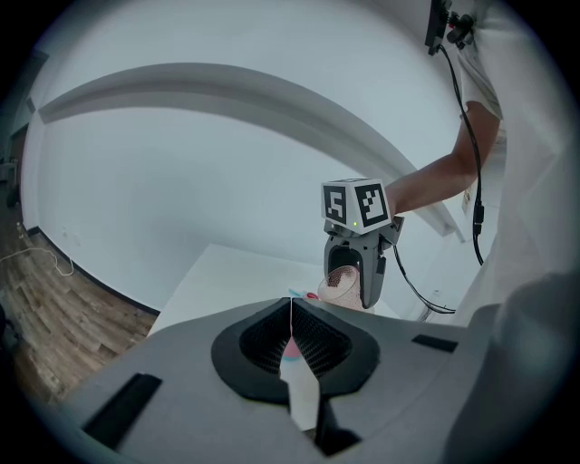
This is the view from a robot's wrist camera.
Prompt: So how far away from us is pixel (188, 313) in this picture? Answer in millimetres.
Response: about 240 millimetres

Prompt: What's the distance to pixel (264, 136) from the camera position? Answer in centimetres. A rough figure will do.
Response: about 55 centimetres

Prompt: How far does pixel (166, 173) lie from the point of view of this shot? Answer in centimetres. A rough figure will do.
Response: about 49 centimetres

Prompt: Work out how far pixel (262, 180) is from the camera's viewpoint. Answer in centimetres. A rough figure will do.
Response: about 60 centimetres

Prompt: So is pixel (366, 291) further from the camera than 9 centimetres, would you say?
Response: yep

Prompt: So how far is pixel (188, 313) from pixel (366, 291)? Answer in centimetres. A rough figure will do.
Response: about 37 centimetres

